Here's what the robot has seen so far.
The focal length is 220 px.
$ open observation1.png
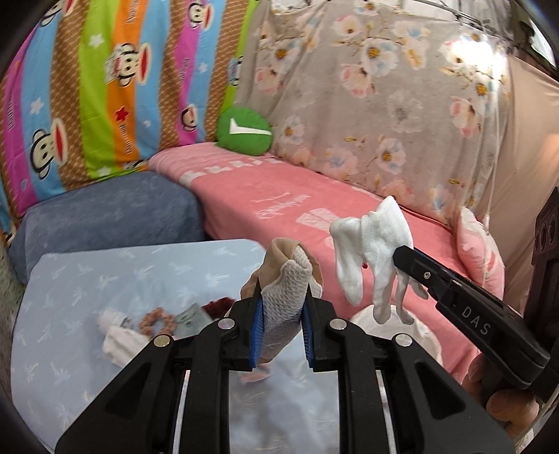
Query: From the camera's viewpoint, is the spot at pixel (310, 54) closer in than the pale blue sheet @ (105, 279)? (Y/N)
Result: N
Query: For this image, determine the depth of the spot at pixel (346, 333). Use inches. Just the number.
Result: 2.8
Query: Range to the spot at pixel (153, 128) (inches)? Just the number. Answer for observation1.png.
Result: 31.1
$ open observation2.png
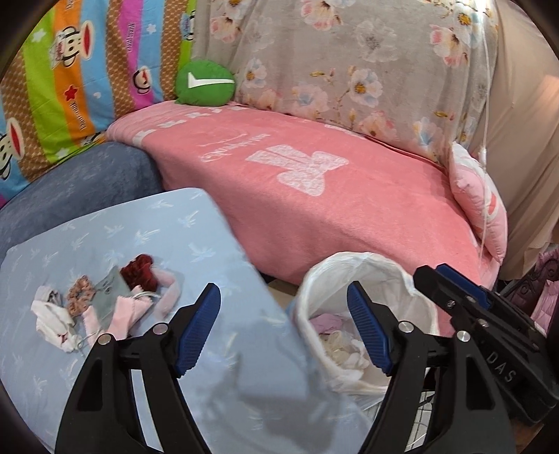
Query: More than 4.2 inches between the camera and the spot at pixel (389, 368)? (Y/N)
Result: N
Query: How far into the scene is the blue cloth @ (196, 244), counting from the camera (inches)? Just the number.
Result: 13.8
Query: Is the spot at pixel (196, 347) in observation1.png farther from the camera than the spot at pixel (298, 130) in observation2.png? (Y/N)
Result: N
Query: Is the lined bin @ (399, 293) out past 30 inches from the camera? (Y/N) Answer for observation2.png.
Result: N
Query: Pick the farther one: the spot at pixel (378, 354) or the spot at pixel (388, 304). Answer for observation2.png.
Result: spot at pixel (388, 304)
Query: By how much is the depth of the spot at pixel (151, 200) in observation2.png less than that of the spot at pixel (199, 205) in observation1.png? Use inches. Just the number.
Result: 14.9
